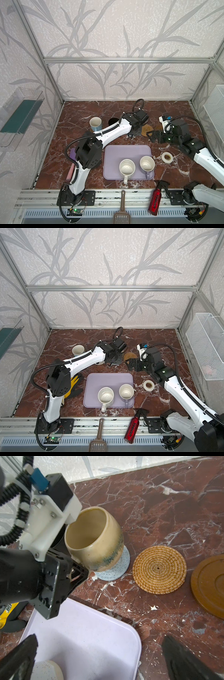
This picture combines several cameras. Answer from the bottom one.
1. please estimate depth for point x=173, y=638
Roughly 91 millimeters.
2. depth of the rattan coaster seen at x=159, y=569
288 millimeters, roughly.
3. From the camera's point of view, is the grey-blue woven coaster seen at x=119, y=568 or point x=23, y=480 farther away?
The grey-blue woven coaster seen at x=119, y=568 is further away.
